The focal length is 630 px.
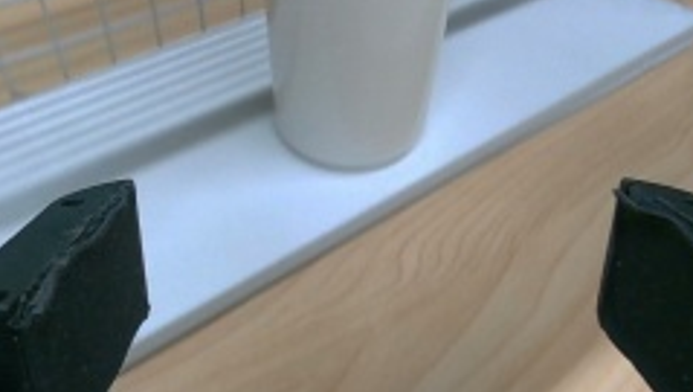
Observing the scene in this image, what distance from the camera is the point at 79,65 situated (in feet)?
1.077

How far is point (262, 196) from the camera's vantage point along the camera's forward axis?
0.249 m

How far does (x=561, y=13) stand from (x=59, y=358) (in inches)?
13.96

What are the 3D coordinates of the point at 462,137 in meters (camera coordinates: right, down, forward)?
(0.051, -0.025, 0.280)

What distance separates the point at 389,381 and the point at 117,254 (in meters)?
0.139

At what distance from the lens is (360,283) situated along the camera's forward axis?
23.9 centimetres

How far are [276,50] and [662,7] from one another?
262mm

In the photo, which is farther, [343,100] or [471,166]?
[471,166]

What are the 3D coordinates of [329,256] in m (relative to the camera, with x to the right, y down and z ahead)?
(-0.007, 0.024, 0.247)

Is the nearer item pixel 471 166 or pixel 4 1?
pixel 471 166

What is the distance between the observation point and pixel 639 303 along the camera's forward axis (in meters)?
0.093

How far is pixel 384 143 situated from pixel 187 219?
0.082 m

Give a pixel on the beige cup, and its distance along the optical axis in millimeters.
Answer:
(363,10), 205 millimeters

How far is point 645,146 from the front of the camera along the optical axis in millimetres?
312

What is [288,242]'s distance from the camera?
233 millimetres

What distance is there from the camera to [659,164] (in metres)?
0.303

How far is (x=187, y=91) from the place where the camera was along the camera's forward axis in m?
0.295

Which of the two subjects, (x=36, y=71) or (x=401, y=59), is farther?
(x=36, y=71)
